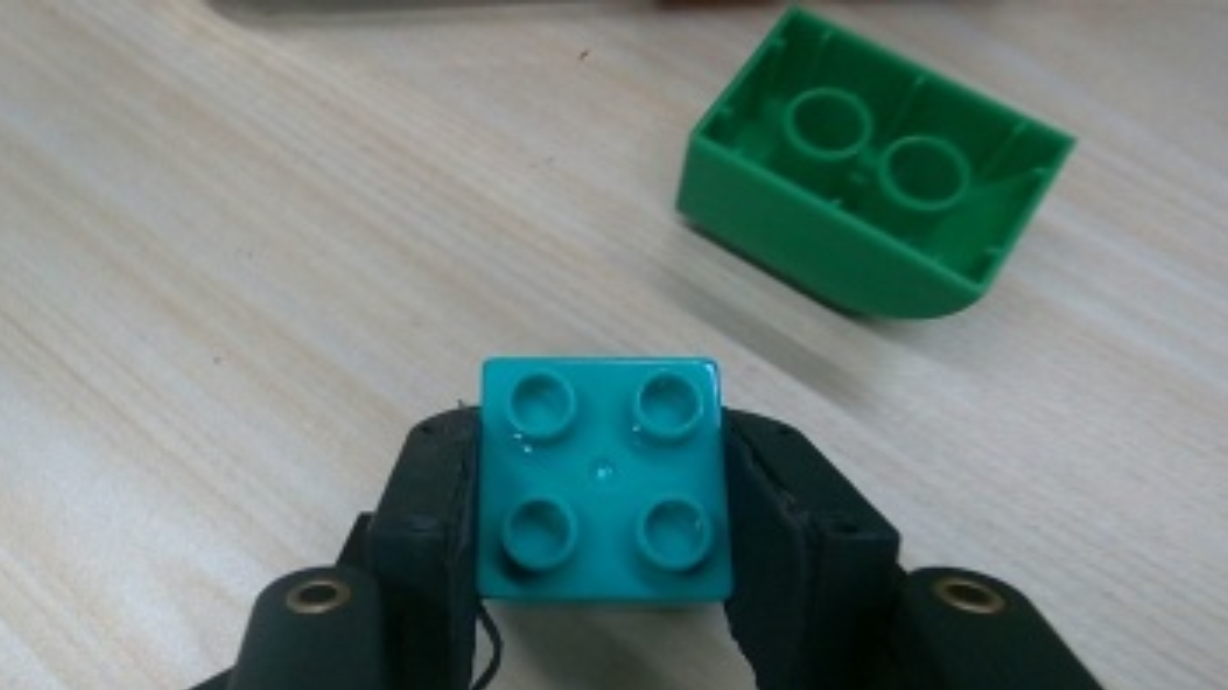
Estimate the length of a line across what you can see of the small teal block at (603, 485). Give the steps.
Actual span ≈ 3.0 cm
Opposite edges: (603, 359), (603, 600)
Span in pixels = 600 - 359 = 241 px
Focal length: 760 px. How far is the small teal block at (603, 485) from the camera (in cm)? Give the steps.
Distance from the camera = focal length · actual span / span in pixels = 760 · 3.0 / 241 = 9.5 cm
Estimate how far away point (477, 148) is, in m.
0.15
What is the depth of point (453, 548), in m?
0.07
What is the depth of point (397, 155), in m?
0.15
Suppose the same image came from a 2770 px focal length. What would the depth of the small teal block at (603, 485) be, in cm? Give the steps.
Distance from the camera = focal length · actual span / span in pixels = 2770 · 3.0 / 241 = 34.5 cm
